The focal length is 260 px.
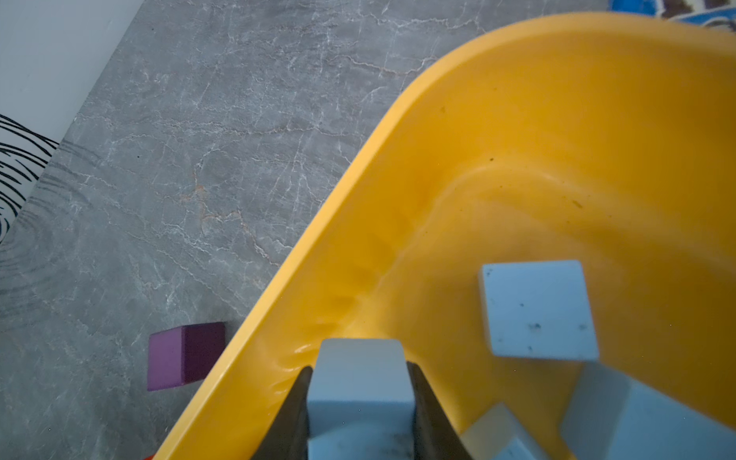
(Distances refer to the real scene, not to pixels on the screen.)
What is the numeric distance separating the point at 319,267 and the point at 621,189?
121mm

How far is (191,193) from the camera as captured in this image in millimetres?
209

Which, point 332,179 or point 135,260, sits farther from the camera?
point 135,260

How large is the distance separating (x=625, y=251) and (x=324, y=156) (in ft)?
0.513

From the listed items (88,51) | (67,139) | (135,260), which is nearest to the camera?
(135,260)

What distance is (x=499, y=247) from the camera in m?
0.125

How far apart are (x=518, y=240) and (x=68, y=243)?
0.395 meters

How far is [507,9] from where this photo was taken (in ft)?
0.501

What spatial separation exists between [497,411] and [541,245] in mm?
67

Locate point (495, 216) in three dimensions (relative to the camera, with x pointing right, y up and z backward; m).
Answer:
(0.060, 0.006, -0.128)

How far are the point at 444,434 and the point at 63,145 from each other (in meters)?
0.475

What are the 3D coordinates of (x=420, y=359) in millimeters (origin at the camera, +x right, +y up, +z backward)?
(25, -57, -127)

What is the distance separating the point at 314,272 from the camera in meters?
0.097

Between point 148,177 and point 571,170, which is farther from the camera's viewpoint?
point 148,177

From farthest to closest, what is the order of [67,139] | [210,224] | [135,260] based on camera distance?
1. [67,139]
2. [135,260]
3. [210,224]

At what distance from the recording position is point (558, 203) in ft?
0.394

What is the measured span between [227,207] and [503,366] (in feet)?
0.635

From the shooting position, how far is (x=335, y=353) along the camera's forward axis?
0.293 feet

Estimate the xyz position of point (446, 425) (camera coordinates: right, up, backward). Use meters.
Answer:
(0.020, -0.046, -0.068)

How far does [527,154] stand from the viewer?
0.397 feet

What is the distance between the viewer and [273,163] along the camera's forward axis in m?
0.187

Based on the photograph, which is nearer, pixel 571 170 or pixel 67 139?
pixel 571 170

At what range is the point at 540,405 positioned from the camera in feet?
0.359
